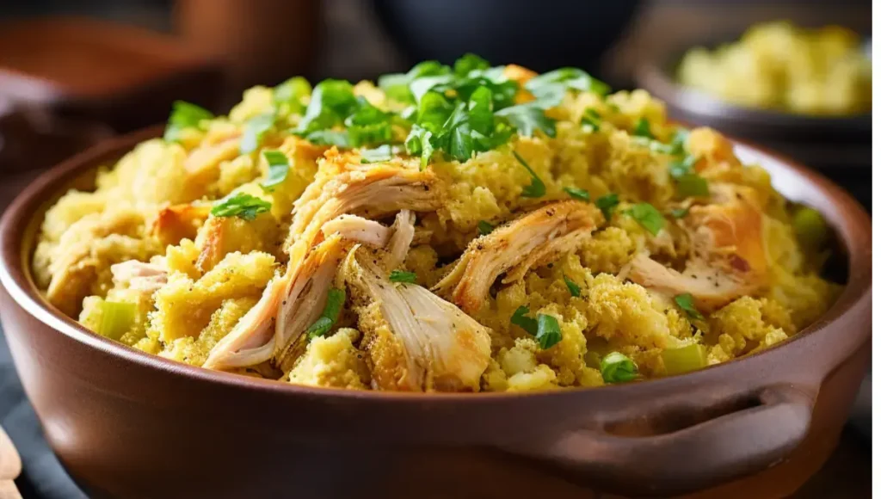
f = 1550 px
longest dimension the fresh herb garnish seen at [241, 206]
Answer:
1.7cm
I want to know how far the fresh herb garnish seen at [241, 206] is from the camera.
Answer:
44.8cm
